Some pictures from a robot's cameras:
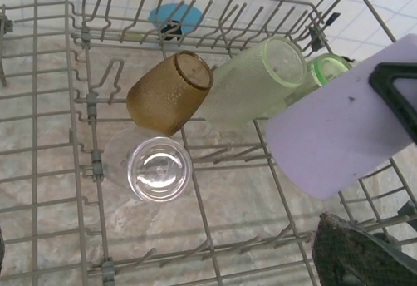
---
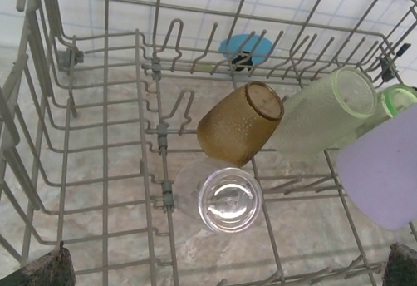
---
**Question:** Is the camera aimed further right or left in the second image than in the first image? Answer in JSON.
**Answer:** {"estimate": "left"}

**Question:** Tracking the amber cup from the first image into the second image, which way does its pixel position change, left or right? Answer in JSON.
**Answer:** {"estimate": "right"}

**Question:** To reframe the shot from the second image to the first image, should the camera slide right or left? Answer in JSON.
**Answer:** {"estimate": "right"}

